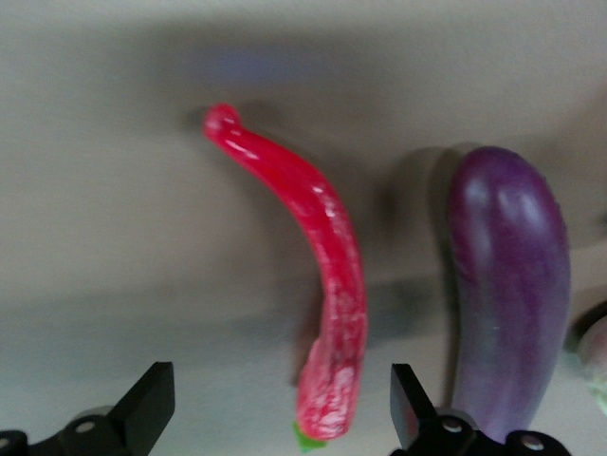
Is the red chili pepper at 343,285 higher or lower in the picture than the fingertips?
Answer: higher
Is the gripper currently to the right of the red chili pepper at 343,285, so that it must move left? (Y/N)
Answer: N
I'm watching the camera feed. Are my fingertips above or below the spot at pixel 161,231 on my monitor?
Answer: below
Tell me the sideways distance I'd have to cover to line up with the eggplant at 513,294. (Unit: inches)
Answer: right: 3.8
